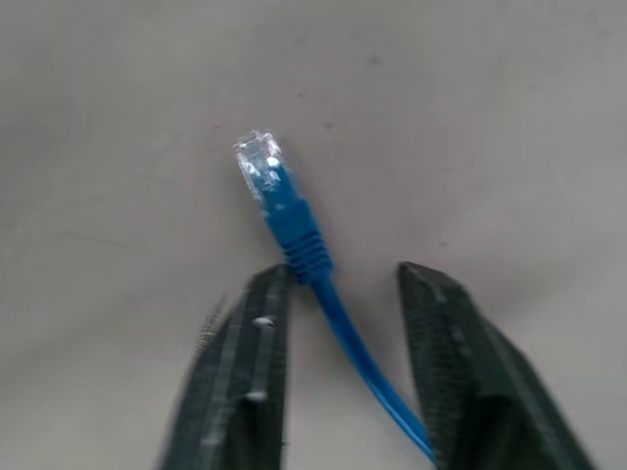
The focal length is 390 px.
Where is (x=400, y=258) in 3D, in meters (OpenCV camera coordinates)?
(0.025, 0.006, 0.104)

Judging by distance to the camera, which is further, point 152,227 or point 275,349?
point 152,227

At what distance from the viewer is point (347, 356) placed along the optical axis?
0.101 metres

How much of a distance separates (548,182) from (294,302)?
0.077 meters

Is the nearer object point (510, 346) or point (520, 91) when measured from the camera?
point (510, 346)

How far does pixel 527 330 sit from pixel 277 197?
0.075m

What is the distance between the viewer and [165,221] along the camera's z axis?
0.103 metres

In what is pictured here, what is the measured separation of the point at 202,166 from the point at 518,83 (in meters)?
0.088

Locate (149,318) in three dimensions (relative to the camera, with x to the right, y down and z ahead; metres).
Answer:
(-0.042, 0.022, 0.102)

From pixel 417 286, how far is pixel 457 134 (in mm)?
46

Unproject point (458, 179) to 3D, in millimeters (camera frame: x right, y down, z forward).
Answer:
(41, -15, 104)

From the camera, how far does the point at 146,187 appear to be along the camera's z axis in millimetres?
103

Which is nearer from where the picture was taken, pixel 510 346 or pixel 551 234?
pixel 510 346

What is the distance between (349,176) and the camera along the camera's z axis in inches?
4.09

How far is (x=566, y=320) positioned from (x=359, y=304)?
5.6cm

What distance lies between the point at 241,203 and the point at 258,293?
32 millimetres

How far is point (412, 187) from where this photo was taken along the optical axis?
104 mm

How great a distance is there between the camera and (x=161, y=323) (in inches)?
3.99

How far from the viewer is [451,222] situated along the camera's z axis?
4.10 inches

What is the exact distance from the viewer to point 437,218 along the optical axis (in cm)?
10.4

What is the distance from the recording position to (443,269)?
103mm
